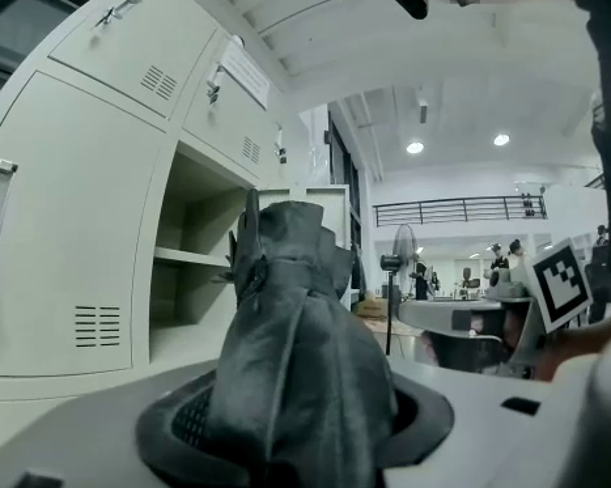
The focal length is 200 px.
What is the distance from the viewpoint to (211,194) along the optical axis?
2.043 feet

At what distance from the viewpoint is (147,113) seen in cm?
25.5

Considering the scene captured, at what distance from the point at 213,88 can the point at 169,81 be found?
0.422ft

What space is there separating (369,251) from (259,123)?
5.702 metres

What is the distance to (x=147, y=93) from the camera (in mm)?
249

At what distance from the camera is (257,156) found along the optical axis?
1.781 feet

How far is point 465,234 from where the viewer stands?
16.749 ft

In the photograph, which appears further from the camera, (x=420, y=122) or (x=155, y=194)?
(x=420, y=122)

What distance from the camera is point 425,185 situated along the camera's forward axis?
227.84 inches

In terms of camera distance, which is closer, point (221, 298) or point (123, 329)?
point (123, 329)

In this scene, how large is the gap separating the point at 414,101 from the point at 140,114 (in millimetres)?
5386

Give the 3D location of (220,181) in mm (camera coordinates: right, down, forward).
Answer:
(-237, -180, 514)

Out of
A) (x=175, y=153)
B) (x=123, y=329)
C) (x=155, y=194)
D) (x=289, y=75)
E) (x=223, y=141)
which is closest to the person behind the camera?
(x=123, y=329)

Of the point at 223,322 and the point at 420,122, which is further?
the point at 420,122

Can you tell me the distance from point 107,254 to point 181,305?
507mm

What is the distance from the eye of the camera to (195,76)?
341mm

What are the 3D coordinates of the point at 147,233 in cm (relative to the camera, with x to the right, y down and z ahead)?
(-25.9, -1.9, 26.7)

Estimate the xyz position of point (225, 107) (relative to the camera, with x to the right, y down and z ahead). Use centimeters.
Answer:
(-20.0, -35.7, 43.2)

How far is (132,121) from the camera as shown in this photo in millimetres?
234

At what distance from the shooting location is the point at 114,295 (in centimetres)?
21.1

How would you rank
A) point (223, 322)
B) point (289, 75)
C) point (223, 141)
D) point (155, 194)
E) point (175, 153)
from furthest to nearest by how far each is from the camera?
point (289, 75) → point (223, 322) → point (223, 141) → point (175, 153) → point (155, 194)

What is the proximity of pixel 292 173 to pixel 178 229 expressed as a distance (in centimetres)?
50.1

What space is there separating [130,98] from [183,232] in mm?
558
